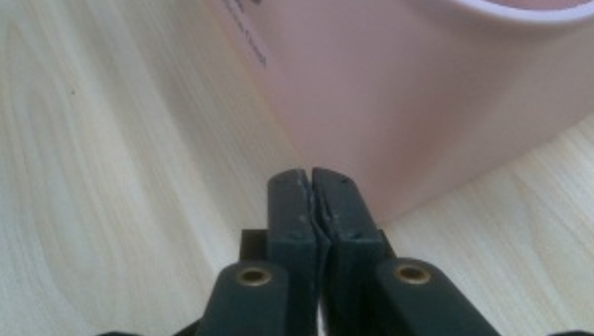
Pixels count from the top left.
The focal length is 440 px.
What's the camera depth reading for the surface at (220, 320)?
59 millimetres
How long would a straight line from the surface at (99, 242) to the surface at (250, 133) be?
86 millimetres
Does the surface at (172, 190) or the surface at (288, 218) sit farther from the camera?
The surface at (172, 190)
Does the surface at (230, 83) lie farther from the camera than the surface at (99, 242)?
Yes
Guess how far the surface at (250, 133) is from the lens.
215 millimetres
